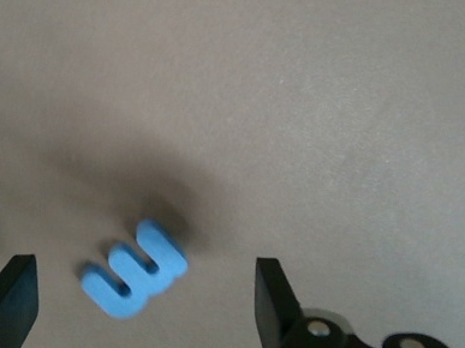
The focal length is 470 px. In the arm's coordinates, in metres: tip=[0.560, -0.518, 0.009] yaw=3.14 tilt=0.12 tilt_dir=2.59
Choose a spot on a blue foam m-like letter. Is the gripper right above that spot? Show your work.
Blue foam m-like letter: at (144, 279)
Spot straight below the gripper: (144, 278)
Error right in the picture ≈ 0.000 m
Error up in the picture ≈ 0.000 m
Picture right, in the arm's axes = (cos(yaw), sin(yaw)) = (cos(3.14), sin(3.14)) = (-1.000, 0.002)
Picture up, in the arm's axes = (-sin(yaw), cos(yaw)) = (-0.002, -1.000)
Move = error right * picture right + error up * picture up = 0.000 * (-1.000, 0.002) + 0.000 * (-0.002, -1.000) = (0.000, 0.000) m
Target = tip + move = (0.560, -0.518) + (0.000, 0.000) = (0.560, -0.518) m
Distance to move = sqrt(0.000^2 + 0.000^2) = 0.000 m
Lined up (within 0.02 m)? 0.000 < 0.02, so yes
